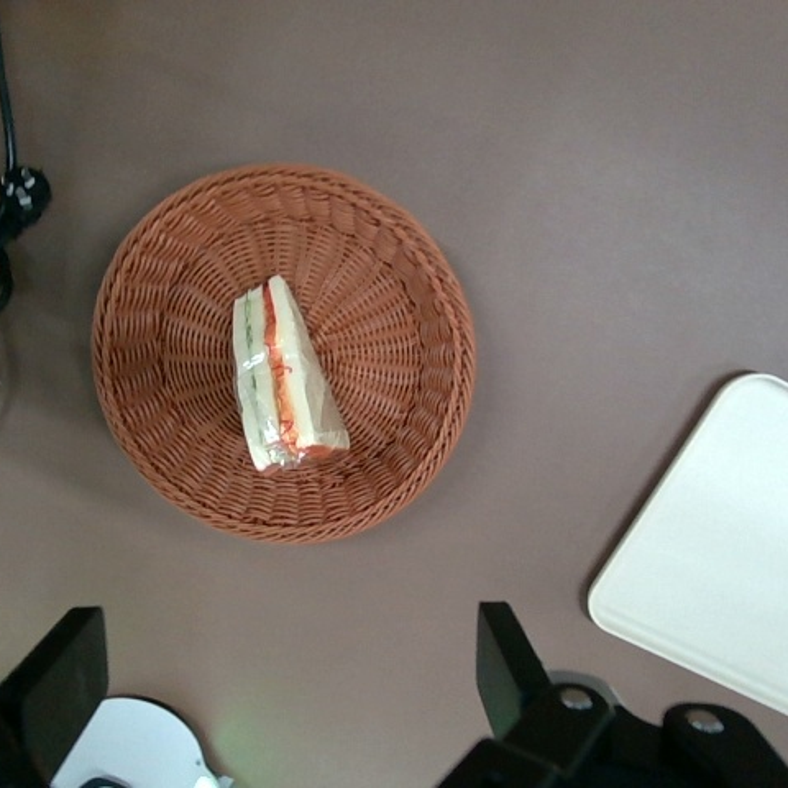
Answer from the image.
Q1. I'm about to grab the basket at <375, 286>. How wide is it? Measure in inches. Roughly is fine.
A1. About 11 in.

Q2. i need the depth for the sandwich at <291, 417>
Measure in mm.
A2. I'd estimate 430 mm.

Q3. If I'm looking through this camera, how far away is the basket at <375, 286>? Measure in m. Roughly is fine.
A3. Somewhere near 0.50 m.

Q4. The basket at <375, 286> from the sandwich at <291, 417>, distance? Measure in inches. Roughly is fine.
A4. Looks like 5 in.

